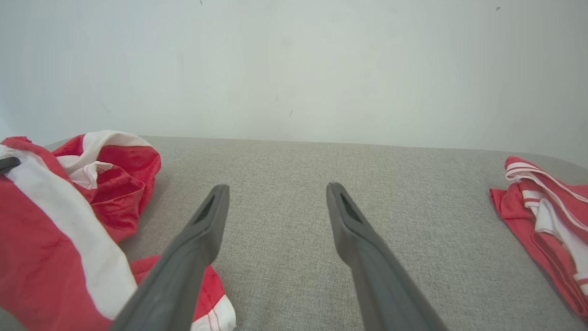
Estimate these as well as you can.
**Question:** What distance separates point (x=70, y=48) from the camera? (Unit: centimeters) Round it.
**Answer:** 65 cm.

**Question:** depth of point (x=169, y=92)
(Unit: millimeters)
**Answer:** 647 mm.

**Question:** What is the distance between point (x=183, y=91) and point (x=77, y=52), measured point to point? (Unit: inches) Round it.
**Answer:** 13 in.

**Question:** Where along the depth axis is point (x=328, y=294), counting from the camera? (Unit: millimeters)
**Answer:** 178 mm.

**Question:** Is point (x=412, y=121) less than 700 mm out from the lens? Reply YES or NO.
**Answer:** YES.

